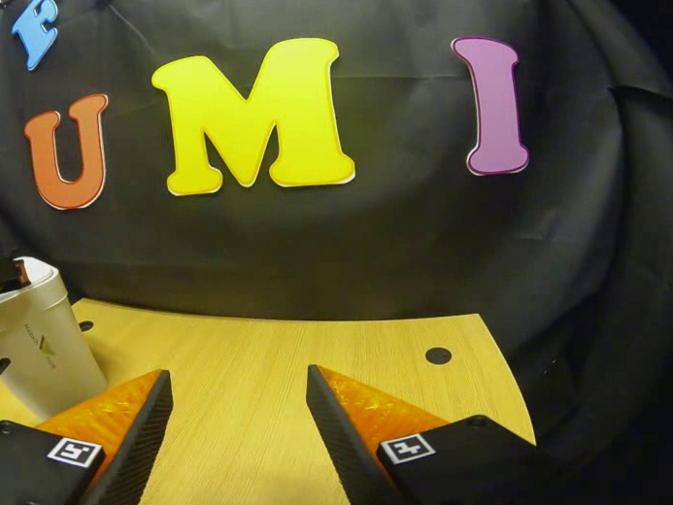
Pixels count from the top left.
Given the white bin at <45, 346> and point <214, 211>, return the one farther from the camera. -> point <214, 211>
Quick check: how far is point <310, 434> from the white bin at <45, 346> (mm)? Just the number. -> 435
Which lies at the greater depth: point <360, 136> or point <190, 267>? -> point <190, 267>
Quick check: how far is point <33, 246> from point <434, 71> (mm)? Just the number. -> 1152
Could you estimate how far point <30, 53> is from the camera (mm)? Just the number. -> 353
Depth-wise, which is further back, point <33, 246> or point <434, 71>? -> point <33, 246>
